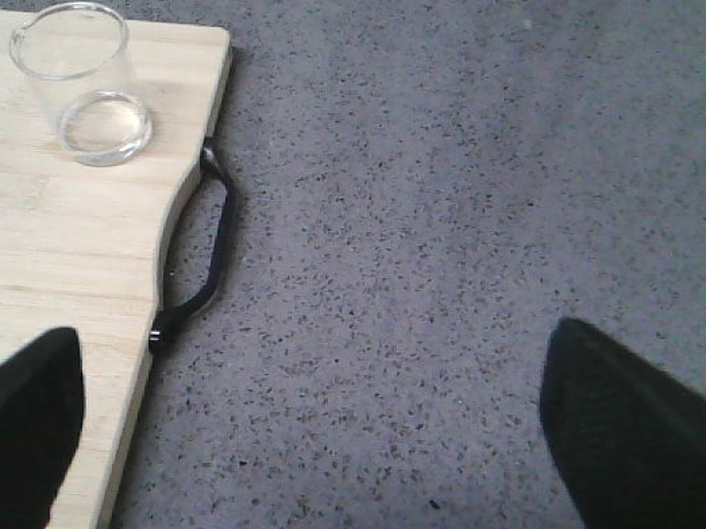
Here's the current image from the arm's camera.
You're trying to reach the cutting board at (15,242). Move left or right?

left

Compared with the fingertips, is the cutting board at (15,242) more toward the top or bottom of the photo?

top

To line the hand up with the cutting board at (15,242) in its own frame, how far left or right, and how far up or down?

left by 13.2 cm, then down by 5.2 cm

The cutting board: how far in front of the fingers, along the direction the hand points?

about 16.8 cm

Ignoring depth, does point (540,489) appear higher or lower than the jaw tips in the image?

lower

